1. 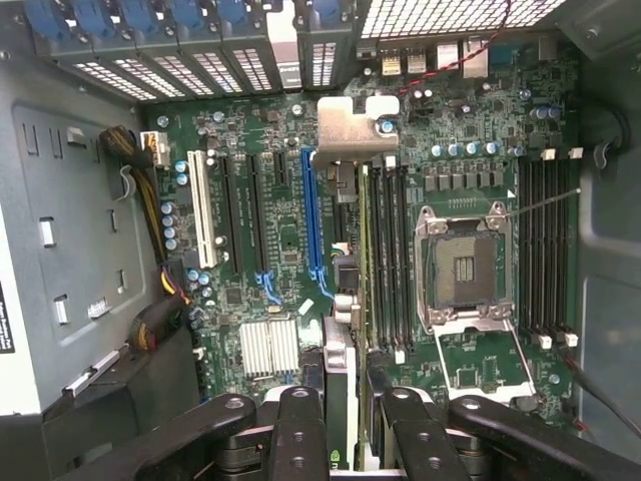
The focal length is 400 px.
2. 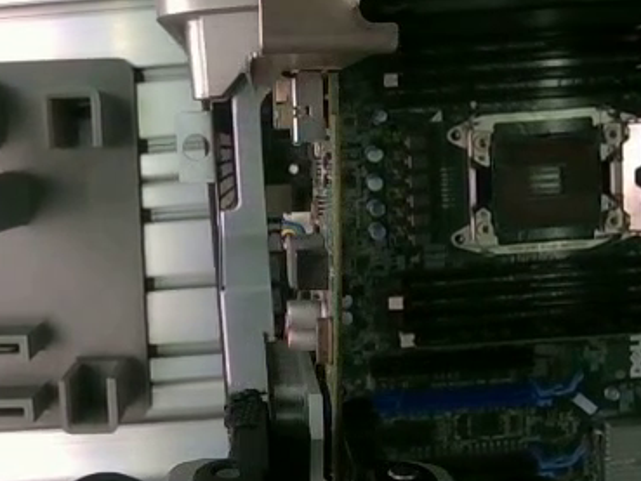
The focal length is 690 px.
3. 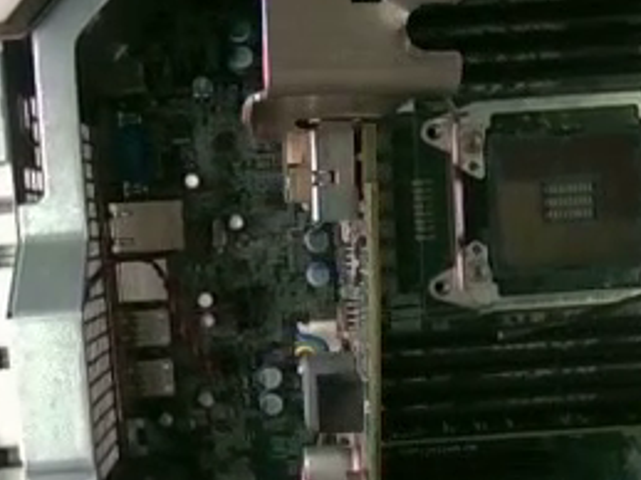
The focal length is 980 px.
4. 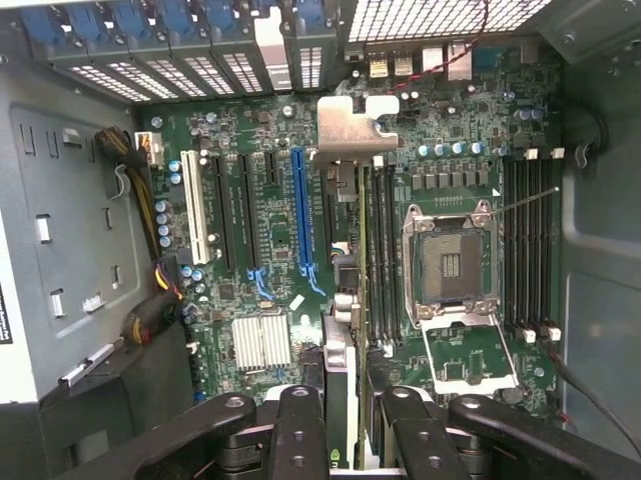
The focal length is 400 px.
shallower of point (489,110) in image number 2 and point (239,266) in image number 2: point (239,266) in image number 2
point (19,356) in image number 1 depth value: 166mm
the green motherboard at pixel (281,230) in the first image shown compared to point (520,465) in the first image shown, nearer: point (520,465) in the first image shown
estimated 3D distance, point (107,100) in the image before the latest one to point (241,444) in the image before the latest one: 133mm
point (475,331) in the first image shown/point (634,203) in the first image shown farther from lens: point (475,331) in the first image shown
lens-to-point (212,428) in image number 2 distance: 402mm
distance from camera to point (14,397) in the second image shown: 366mm
